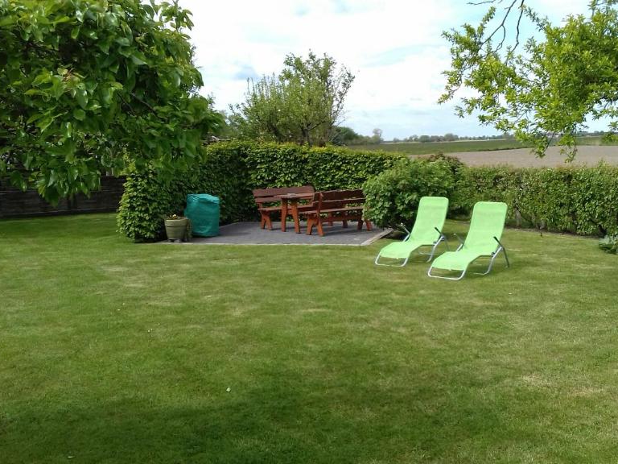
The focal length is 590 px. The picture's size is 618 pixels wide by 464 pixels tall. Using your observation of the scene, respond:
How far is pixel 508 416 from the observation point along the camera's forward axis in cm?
384

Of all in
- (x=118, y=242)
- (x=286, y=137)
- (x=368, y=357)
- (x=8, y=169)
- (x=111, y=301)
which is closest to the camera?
(x=8, y=169)

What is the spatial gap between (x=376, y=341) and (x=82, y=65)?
3856 mm

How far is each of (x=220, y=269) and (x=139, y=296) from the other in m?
1.99

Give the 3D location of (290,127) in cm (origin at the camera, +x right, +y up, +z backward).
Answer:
(-90, 500, -2819)

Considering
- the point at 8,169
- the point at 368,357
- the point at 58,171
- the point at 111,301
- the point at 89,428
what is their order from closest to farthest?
the point at 58,171 < the point at 8,169 < the point at 89,428 < the point at 368,357 < the point at 111,301

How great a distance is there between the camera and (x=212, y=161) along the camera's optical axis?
52.0ft

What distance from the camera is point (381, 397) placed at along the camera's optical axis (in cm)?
425

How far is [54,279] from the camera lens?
886 centimetres

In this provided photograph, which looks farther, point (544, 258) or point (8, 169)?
point (544, 258)

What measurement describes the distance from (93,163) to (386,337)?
375cm

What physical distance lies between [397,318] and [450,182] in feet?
20.8

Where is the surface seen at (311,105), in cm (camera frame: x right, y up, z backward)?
(10, 595, -2754)

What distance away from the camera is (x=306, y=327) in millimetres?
6020

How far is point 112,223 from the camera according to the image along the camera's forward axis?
17578 mm

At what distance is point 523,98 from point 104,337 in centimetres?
485

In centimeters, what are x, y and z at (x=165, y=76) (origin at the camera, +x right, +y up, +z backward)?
(-62, 68, -258)

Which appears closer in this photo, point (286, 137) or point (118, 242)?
point (118, 242)

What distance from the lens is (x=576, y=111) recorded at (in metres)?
5.60

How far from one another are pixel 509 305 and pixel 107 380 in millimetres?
4377

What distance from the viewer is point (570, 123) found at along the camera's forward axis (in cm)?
563

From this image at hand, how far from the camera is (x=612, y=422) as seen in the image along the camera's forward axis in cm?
372

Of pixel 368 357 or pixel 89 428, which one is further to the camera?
pixel 368 357
